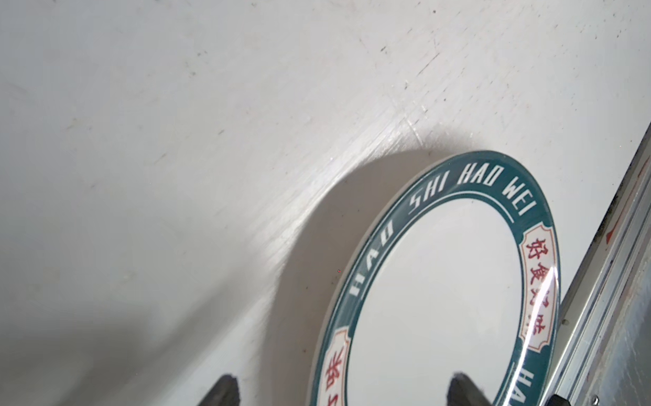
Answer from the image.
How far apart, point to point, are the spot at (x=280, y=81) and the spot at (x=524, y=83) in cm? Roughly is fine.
16 cm

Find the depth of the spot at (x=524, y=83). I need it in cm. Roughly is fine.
20 cm

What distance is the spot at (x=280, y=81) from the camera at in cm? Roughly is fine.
12 cm

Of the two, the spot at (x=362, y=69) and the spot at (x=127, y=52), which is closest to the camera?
The spot at (x=127, y=52)

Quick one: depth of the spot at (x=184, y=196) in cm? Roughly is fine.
11 cm

